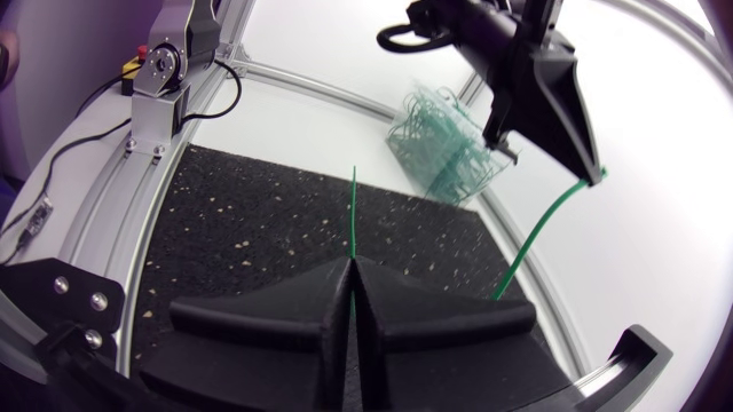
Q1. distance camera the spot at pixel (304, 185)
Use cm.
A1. It's roughly 34.6 cm from the lens.

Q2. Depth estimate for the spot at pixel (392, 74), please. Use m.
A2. Close to 0.700 m.

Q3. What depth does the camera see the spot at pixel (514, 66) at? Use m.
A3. Approximately 0.132 m.

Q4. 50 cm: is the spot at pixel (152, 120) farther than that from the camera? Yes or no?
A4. No.

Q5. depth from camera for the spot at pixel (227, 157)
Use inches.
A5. I'd estimate 12.3 in.

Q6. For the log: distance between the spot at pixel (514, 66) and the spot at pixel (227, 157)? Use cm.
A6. 33.0 cm or so.

